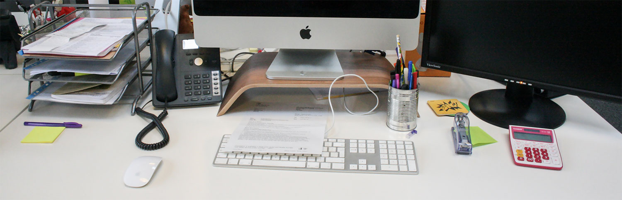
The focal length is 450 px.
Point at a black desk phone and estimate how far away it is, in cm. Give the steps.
Location: (185, 72)
Edge pixels: (156, 32), (207, 103)
Apparent span = √((207 - 156)² + (103 - 32)²) = 87 px
Physical span ≈ 22.3 cm
Distance = focal length · physical span / apparent span = 450 · 22.3 / 87 = 115.3 cm
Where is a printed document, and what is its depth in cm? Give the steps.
Location: (280, 129)
Edge pixels: (231, 136), (325, 122)
Apparent span = √((325 - 231)² + (136 - 122)²) = 95 px
Physical span ≈ 21.4 cm
Distance = focal length · physical span / apparent span = 450 · 21.4 / 95 = 101.4 cm
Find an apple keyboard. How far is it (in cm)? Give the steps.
Location: (331, 157)
Edge pixels: (215, 159), (415, 157)
Apparent span = √((415 - 215)² + (159 - 157)²) = 200 px
Physical span ≈ 40.1 cm
Distance = focal length · physical span / apparent span = 450 · 40.1 / 200 = 90.2 cm
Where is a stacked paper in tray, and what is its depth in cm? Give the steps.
Location: (84, 38)
Edge pixels: (23, 50), (144, 19)
Apparent span = √((144 - 23)² + (50 - 19)²) = 125 px
Physical span ≈ 30.6 cm
Distance = focal length · physical span / apparent span = 450 · 30.6 / 125 = 110.2 cm
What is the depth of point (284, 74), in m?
1.075
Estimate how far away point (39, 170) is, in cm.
86.2
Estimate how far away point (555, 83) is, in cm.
98.4
